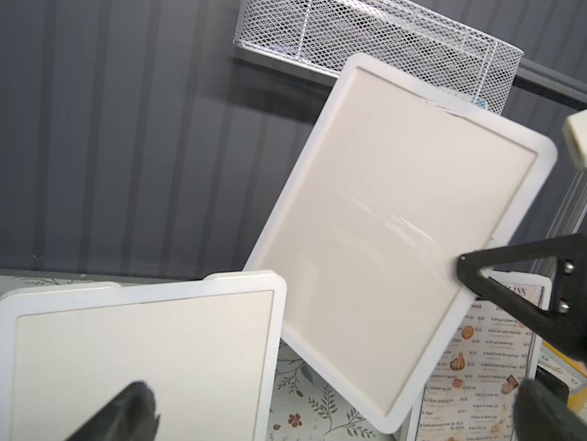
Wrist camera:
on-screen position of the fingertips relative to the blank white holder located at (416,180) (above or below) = below
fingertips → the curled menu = 0.39 meters
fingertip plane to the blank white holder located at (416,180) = 0.20 meters
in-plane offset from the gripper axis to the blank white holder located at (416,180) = right 0.07 meters and down 0.04 meters
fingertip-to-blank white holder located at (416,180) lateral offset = right 0.07 meters
